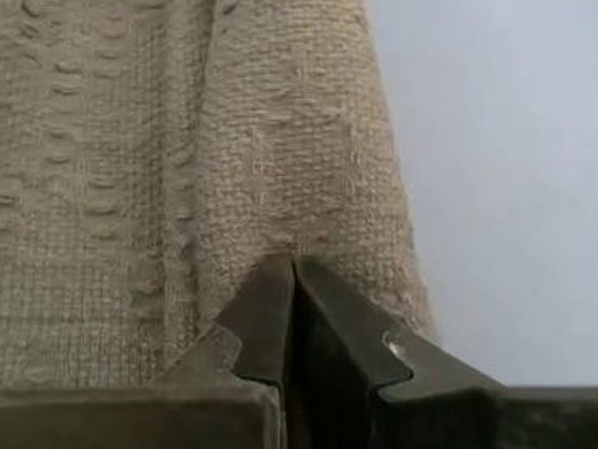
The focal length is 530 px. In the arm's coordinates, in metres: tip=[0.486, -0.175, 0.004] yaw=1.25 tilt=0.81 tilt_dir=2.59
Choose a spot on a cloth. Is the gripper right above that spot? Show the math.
Cloth: pixel (52, 117)
Where the gripper would land: (287, 282)
Error right in the image ≈ -0.052 m
Error up in the image ≈ 0.036 m
Image right, in the arm's axes = (cos(yaw), sin(yaw)) = (cos(1.25), sin(1.25)) = (0.315, 0.949)
Image up, in the arm's axes = (-sin(yaw), cos(yaw)) = (-0.949, 0.315)
Move = error right × image right + error up × image up = -0.052 × (0.315, 0.949) + 0.036 × (-0.949, 0.315) = (-0.051, -0.038) m
New position = tip + move = (0.486, -0.175) + (-0.051, -0.038) = (0.435, -0.213) m
Distance to move = √((-0.051)² + (-0.038)²) = 0.064 m
Lined up (within 0.02 m)? 0.064 ≥ 0.02, so no
